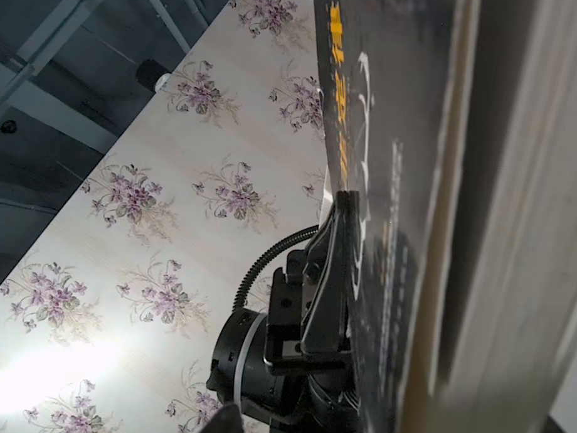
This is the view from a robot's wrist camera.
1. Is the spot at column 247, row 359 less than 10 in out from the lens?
No
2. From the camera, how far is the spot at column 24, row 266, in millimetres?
The spot at column 24, row 266 sits about 891 mm away.
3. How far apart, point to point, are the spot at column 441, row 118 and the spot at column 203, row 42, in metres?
About 0.943 m.
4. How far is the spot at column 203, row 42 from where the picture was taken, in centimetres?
It's roughly 91.5 cm from the lens.
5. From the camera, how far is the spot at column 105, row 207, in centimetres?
About 89.4 cm.
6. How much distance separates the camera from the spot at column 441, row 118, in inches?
Looks like 2.1 in.
